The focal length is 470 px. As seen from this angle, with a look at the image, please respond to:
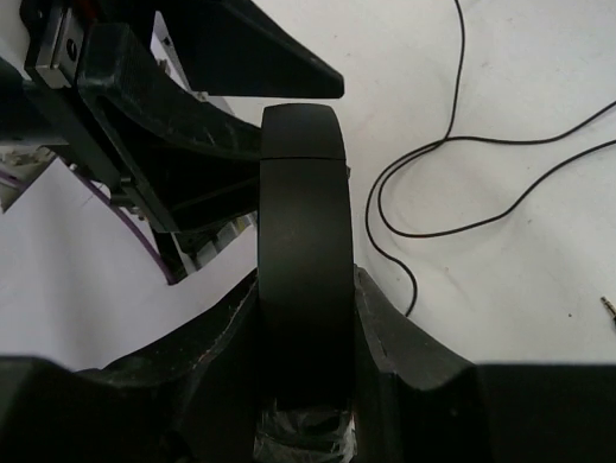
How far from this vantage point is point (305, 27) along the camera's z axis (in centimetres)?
51.4

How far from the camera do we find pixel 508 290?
0.307 meters

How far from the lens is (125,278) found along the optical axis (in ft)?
1.763

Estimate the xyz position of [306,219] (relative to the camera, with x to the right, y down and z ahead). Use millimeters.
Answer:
(0, -3, 120)

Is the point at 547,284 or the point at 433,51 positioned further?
the point at 433,51

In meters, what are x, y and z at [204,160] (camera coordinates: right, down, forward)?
(-0.041, -0.028, 0.187)

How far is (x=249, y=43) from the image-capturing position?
0.659 feet

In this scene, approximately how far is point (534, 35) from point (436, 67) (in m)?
0.081

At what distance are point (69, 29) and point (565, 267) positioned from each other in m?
0.295

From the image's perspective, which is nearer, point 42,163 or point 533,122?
point 533,122

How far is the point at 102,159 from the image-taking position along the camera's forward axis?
16.9cm

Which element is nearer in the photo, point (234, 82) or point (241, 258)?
point (234, 82)

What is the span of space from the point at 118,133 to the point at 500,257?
0.867 ft

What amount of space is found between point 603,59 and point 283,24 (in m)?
0.346

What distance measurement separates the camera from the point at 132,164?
0.515 ft

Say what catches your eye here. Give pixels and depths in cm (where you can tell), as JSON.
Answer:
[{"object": "headband", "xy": [300, 207], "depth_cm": 12.2}, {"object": "cable", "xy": [484, 140]}]

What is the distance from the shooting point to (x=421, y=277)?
34.4 cm

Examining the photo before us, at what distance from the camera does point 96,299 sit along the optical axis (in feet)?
1.813
